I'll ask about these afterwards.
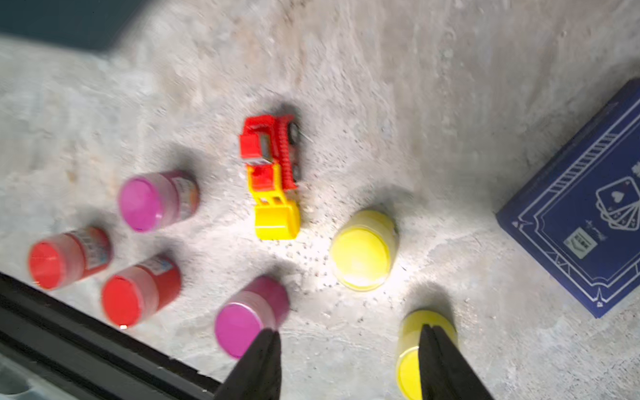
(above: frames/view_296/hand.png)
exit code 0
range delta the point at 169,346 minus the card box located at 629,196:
11.6 cm
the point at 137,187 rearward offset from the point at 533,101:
3.7 cm
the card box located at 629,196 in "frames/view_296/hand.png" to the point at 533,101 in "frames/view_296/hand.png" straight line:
5.9 cm
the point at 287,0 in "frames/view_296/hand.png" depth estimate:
18.6 cm
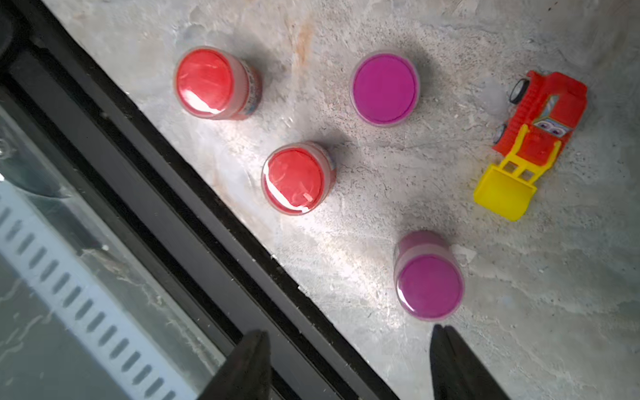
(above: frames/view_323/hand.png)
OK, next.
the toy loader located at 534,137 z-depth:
14.6 cm
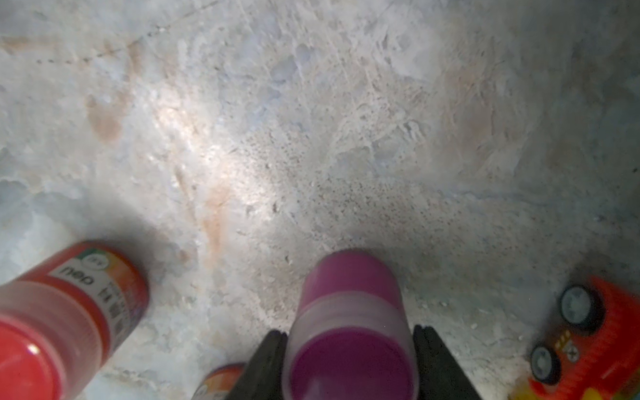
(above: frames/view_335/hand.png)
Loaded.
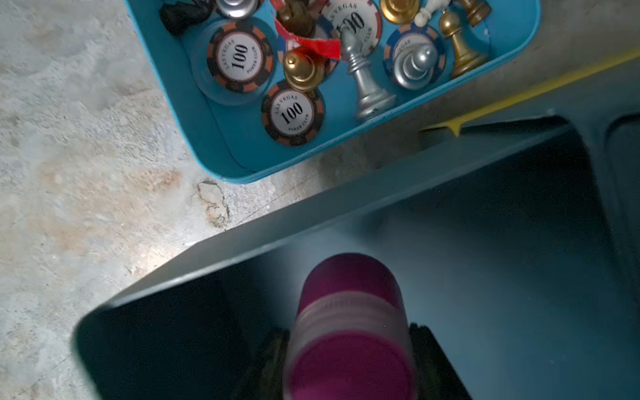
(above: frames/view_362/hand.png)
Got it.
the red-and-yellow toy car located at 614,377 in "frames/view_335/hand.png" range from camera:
9.3 cm
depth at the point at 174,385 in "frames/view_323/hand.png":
22.9 cm
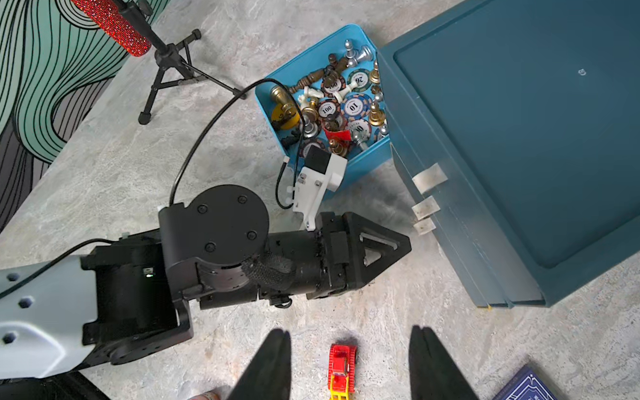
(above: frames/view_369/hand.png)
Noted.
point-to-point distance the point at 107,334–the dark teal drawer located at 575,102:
33.9 cm
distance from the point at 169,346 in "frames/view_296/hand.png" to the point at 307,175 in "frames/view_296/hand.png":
16.0 cm
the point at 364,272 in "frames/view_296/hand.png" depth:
16.7 cm
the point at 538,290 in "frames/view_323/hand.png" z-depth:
18.3 cm
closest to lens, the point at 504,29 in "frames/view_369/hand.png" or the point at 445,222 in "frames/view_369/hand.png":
The point at 504,29 in "frames/view_369/hand.png"
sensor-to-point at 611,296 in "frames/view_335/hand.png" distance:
9.6 cm
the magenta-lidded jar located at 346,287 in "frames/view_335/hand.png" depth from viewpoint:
9.1 cm
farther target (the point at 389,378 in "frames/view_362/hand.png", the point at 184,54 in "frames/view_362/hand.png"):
The point at 184,54 in "frames/view_362/hand.png"
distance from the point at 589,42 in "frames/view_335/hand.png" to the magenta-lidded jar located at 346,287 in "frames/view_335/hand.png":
9.4 cm
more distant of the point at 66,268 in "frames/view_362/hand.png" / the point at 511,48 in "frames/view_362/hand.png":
The point at 66,268 in "frames/view_362/hand.png"
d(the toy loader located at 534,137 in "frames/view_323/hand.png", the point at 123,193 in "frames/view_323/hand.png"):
23.5 cm
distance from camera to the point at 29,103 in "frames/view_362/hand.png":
21.0 cm
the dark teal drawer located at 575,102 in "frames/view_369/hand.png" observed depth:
18.4 cm
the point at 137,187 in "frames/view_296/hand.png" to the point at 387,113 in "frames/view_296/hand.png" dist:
15.1 cm
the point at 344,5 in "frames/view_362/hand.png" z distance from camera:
19.0 cm
